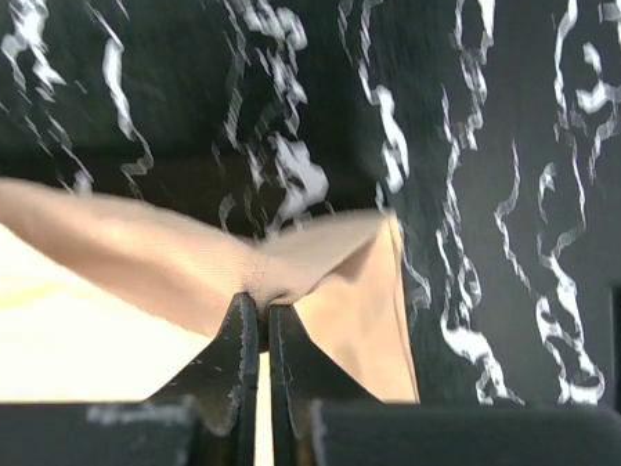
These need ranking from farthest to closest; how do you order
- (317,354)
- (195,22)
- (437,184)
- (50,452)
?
1. (437,184)
2. (195,22)
3. (317,354)
4. (50,452)

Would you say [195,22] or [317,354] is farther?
[195,22]

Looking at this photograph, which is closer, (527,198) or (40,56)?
(40,56)

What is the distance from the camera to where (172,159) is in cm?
29.7

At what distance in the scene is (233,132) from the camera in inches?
11.62

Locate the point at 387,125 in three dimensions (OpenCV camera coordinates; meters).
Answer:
(0.041, -0.058, 0.298)

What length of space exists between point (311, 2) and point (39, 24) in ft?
0.48

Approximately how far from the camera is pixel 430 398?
0.33 meters

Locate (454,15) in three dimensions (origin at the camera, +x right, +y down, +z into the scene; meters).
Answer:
(0.074, -0.113, 0.287)

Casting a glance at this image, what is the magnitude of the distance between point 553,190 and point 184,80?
21.1 centimetres

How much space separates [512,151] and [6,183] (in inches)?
10.96

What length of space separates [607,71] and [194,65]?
0.718ft

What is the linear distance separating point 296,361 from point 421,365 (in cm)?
24.9

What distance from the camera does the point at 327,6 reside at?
0.28 metres

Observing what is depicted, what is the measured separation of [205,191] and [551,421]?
0.917 feet

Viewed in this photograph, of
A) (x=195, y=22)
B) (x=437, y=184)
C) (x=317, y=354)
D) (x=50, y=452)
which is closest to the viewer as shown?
(x=50, y=452)

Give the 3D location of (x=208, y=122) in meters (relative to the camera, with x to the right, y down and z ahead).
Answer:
(-0.056, -0.060, 0.294)

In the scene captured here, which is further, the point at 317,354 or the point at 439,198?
the point at 439,198

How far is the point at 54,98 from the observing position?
287mm

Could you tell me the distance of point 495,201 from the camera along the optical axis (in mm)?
309

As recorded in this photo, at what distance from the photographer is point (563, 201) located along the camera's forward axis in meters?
0.31

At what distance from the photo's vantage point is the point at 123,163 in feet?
0.97

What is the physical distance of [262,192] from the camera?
303 millimetres
